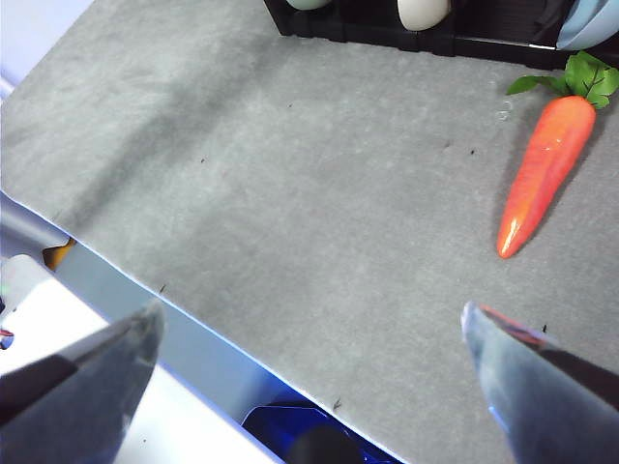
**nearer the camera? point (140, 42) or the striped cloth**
striped cloth not visible

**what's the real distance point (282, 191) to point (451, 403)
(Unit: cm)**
approx. 25.1 cm

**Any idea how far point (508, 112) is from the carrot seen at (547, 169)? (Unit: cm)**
approx. 9.4 cm

